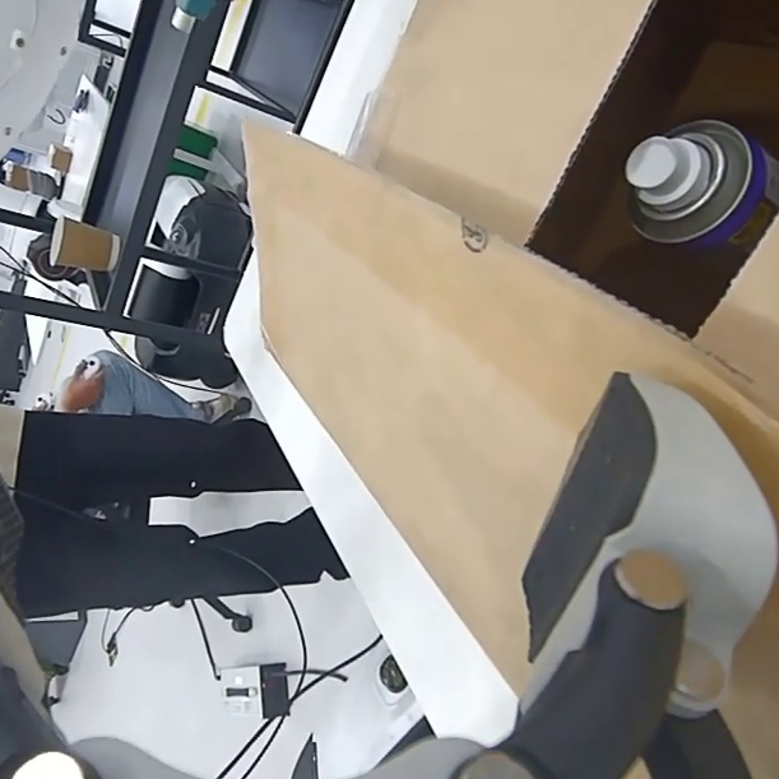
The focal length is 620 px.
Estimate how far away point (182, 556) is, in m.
1.063
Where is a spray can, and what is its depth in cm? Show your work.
Location: (699, 184)
Edge pixels: (663, 242), (738, 131)
Size in pixels = √((738 - 663)² + (242 - 131)²) = 134 px
Actual size ≈ 4.0 cm
Depth = focal length · actual size / size in pixels = 620 · 4.0 / 134 = 18.5 cm
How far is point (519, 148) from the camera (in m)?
0.195
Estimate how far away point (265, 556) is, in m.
1.127
